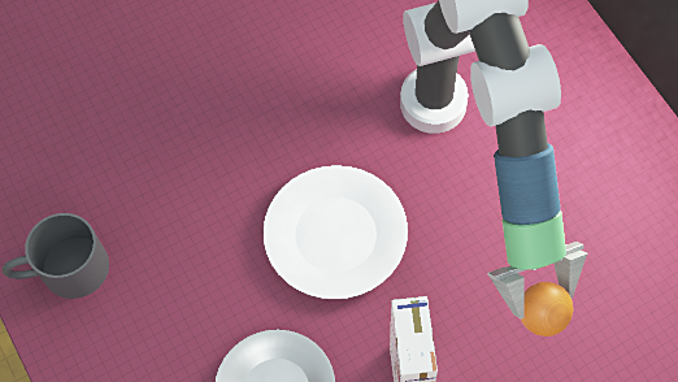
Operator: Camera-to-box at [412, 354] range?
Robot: Roughly 1.21 metres
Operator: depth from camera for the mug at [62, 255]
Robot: Roughly 1.45 metres
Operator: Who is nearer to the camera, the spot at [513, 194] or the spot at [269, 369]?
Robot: The spot at [513, 194]
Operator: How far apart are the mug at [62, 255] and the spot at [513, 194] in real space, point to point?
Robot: Roughly 0.61 metres
